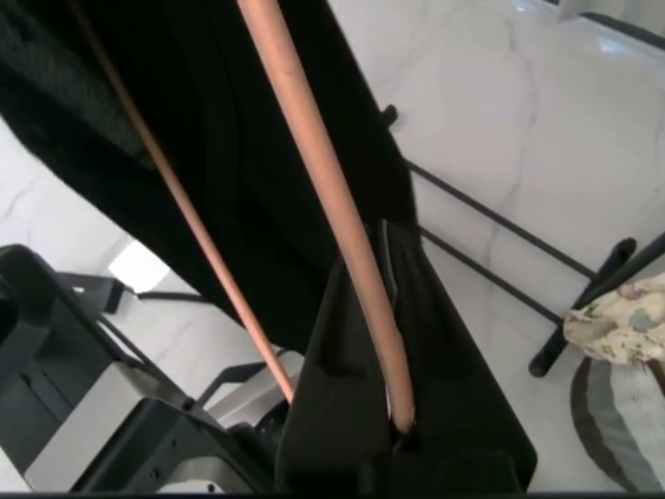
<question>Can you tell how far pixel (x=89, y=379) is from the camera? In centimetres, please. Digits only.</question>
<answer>44.1</answer>
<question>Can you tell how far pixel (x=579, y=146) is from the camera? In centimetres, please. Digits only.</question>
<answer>119.7</answer>
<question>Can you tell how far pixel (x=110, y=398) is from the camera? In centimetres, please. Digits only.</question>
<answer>42.6</answer>
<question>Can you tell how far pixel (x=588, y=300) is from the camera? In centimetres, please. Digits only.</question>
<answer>98.1</answer>
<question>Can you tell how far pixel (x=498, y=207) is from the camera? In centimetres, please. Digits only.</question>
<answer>117.7</answer>
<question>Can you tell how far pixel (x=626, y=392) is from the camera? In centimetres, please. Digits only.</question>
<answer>65.4</answer>
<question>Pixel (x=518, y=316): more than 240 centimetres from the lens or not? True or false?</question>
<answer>false</answer>
